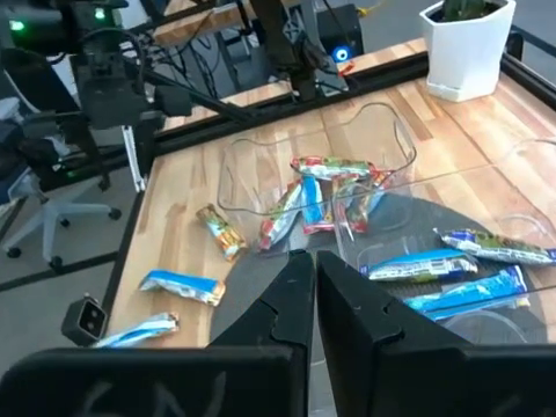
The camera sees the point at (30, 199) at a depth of 104.6 inches.
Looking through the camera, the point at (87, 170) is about 33.9 inches away.
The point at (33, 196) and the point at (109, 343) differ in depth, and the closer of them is the point at (109, 343).
